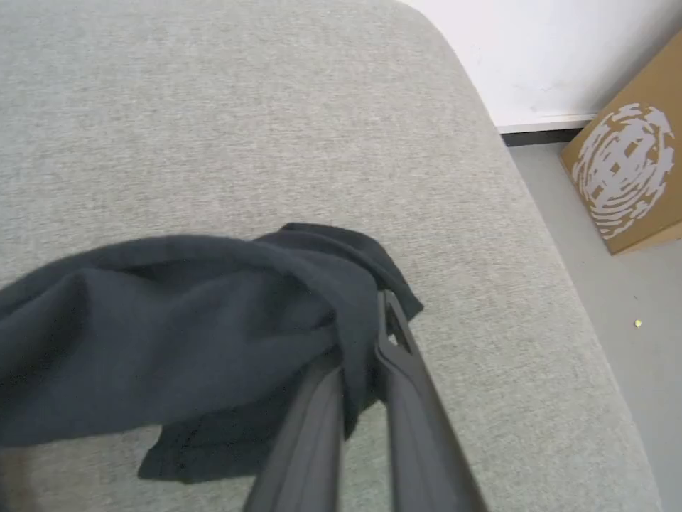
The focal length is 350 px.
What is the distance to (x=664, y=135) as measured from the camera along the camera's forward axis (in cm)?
52.8

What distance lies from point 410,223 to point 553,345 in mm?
102

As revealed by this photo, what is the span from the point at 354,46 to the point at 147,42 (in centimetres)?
14.5

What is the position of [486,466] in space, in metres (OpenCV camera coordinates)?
(0.064, 0.093, 0.149)

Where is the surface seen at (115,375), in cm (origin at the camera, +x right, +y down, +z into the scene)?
(-6.8, 3.6, 10.9)

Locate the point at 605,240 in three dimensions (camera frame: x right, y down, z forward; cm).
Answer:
(53.8, -3.2, 67.0)

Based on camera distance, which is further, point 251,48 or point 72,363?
point 251,48

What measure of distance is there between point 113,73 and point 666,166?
75.6cm

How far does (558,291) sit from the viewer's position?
19.7 centimetres

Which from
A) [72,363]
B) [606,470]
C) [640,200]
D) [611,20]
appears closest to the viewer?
[72,363]

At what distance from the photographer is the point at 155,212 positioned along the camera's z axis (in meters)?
0.177

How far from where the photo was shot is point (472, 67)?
0.530 m

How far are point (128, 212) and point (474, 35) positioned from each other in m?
0.509

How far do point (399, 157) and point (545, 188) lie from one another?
643mm

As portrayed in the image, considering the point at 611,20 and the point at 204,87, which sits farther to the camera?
the point at 611,20

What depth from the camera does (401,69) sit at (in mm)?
265

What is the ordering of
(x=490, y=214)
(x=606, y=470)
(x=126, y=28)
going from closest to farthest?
1. (x=606, y=470)
2. (x=490, y=214)
3. (x=126, y=28)

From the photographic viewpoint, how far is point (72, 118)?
19.7 centimetres

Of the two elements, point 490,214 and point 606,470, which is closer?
point 606,470

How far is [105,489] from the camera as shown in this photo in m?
0.129

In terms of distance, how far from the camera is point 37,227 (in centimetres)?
16.6

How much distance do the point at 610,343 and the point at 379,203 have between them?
2.103 ft

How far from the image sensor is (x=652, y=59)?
52.6 centimetres
